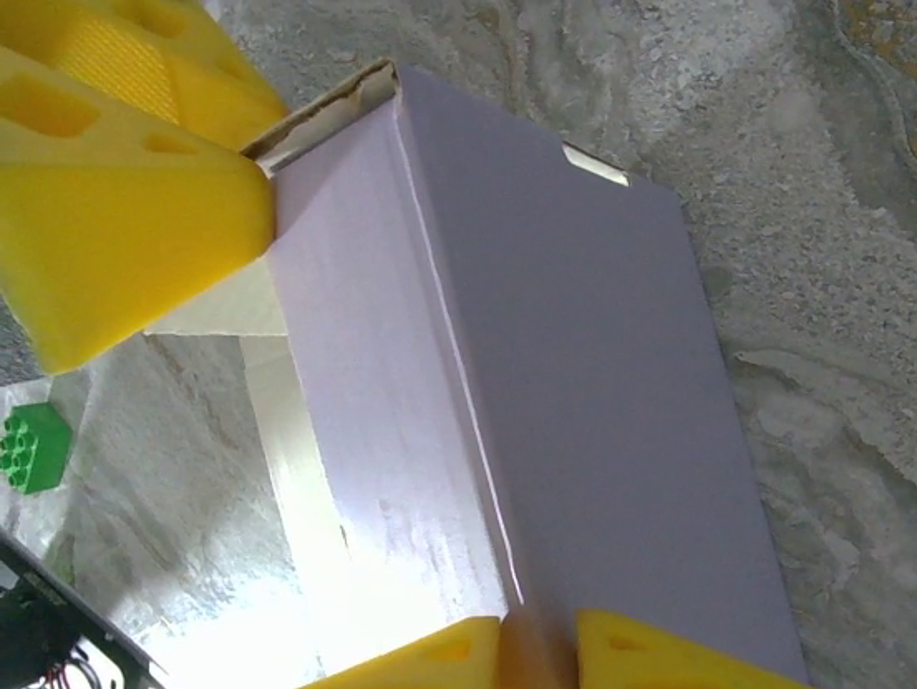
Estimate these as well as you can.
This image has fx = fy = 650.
Question: How much more forward travel do the fingers need to be level with the box seen at (509, 382)? Roughly is fine.
Answer: ~22 millimetres.

Question: alignment move for the box seen at (509, 382)? Roughly is fine.
Answer: Left by 5 millimetres / up by 32 millimetres.

